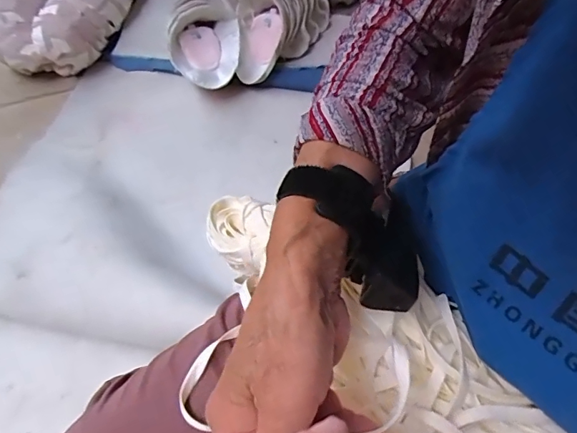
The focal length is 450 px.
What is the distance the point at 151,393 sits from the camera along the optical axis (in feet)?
1.07

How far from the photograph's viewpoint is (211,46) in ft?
3.47

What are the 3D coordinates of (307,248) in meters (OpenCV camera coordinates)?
(0.010, 0.016, 0.228)

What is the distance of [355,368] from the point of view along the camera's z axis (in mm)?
281

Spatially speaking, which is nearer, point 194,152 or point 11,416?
point 11,416

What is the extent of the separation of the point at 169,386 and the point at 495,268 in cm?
22.9

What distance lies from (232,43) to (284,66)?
0.13m

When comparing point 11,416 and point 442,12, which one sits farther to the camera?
point 11,416

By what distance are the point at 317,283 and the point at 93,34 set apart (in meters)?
1.18

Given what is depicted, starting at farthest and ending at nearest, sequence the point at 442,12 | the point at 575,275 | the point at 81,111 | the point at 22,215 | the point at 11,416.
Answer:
the point at 81,111
the point at 22,215
the point at 11,416
the point at 442,12
the point at 575,275

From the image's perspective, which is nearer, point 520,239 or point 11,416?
point 520,239

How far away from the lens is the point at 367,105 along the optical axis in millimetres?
266

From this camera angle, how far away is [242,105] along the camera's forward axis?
1.04 meters

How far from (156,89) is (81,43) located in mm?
206

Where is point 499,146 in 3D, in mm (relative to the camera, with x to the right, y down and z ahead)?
(109, -36, 222)

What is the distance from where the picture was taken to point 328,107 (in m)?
0.26

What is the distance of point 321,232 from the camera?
0.24 m

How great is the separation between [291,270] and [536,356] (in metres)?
0.14

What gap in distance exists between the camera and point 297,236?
22.9cm

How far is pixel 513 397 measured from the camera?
255 mm

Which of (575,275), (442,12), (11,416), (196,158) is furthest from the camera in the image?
(196,158)

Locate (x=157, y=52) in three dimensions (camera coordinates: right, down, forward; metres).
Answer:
(-0.351, -0.446, 1.248)

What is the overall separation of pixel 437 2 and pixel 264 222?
19.8 centimetres
